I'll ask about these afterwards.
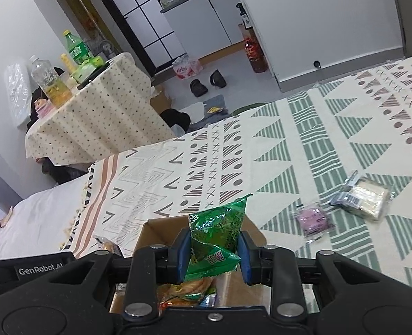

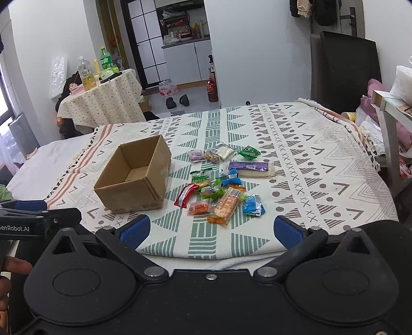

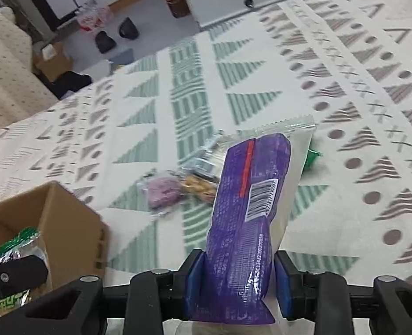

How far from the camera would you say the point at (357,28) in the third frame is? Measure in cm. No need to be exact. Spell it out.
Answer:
forty-two centimetres
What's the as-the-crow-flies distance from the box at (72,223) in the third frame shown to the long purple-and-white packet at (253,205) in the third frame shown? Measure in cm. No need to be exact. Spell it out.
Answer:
twenty-three centimetres
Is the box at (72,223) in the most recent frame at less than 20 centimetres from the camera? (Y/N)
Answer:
N
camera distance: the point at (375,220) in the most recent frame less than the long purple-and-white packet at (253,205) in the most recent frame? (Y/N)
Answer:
N
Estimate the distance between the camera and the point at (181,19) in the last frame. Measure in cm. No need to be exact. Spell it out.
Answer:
one hundred seventy-nine centimetres
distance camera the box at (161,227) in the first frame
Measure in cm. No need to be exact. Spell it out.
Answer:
thirty-five centimetres
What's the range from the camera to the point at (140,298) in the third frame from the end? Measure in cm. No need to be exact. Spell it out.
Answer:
six centimetres
